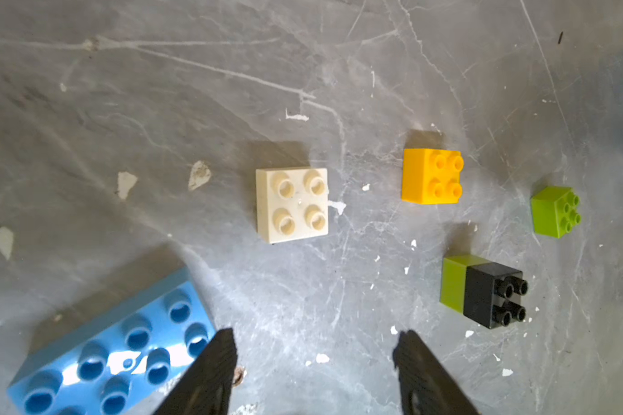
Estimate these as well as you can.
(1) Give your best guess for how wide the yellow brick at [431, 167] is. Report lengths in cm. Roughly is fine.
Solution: 4
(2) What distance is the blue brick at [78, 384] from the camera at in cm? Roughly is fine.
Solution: 11
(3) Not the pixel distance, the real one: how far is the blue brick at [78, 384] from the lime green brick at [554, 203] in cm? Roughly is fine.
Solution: 32
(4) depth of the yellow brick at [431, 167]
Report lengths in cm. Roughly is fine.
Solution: 18
